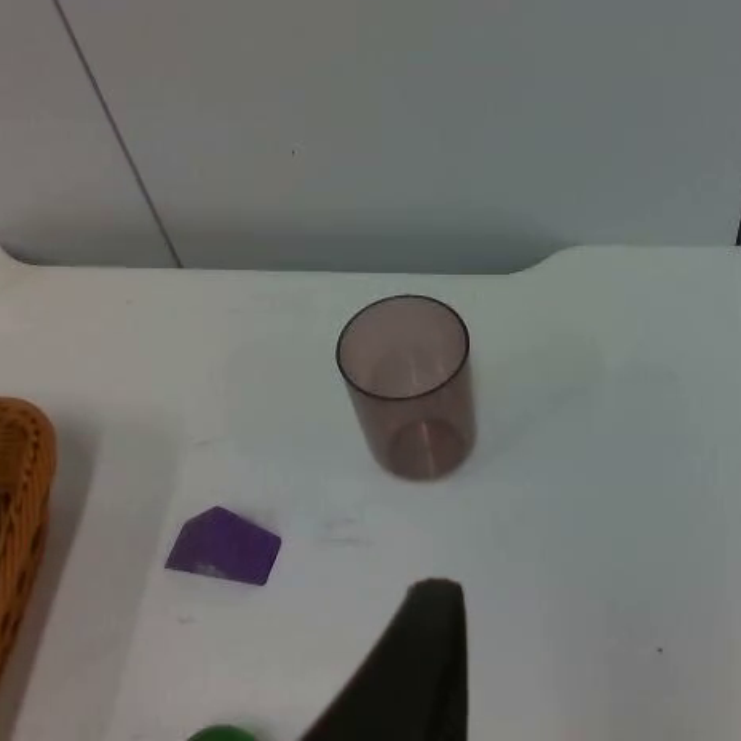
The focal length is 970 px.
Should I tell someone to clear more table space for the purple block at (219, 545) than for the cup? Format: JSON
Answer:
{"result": "no"}
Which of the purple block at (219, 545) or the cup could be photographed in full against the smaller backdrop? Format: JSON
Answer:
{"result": "the purple block"}
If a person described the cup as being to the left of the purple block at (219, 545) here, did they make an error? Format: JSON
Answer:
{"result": "yes"}
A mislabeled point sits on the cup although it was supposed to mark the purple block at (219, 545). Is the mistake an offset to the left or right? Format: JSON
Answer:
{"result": "right"}
